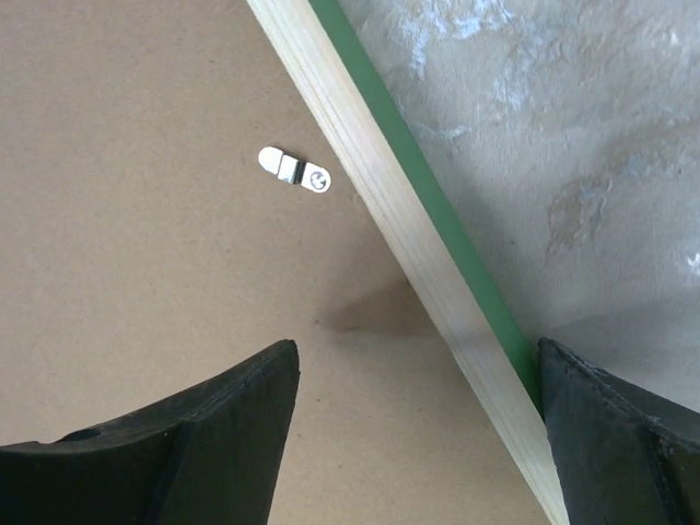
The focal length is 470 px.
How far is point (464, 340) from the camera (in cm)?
13.5
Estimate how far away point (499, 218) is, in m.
0.142
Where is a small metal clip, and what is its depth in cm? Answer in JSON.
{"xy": [298, 172], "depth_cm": 15.4}
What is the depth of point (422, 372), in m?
0.169
